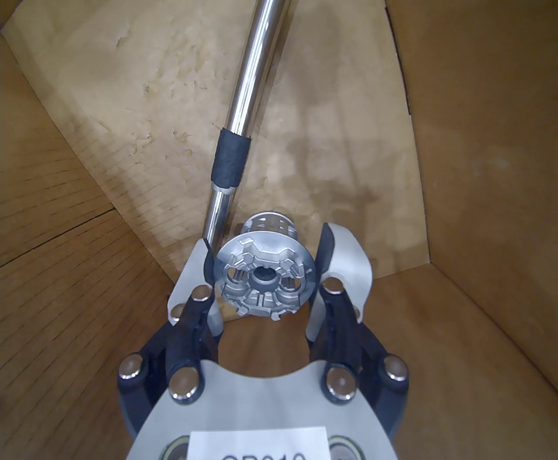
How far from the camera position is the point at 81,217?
144 mm

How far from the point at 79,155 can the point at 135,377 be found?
0.555ft

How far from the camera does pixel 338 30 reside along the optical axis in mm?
108

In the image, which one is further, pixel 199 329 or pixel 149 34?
pixel 149 34

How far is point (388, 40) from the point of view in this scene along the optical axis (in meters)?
0.11

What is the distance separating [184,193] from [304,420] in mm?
153

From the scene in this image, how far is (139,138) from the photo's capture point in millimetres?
145

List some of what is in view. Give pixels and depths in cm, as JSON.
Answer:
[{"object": "chrome rod", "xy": [246, 96], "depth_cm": 11.6}, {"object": "metal hub", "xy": [266, 282], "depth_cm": 12.0}]

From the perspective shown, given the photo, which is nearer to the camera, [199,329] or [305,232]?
[199,329]

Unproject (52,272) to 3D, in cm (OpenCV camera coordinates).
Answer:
(-12.5, 2.1, 11.8)

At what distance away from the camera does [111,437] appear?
0.12 meters

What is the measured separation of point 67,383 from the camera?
0.353 ft

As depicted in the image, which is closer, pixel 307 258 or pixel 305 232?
pixel 307 258

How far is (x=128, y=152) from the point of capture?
150 millimetres

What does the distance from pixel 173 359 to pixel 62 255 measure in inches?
4.52

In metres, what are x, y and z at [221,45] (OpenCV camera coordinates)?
(-0.028, -0.112, 0.117)

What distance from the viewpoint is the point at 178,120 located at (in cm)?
13.8

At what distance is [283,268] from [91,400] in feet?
0.43
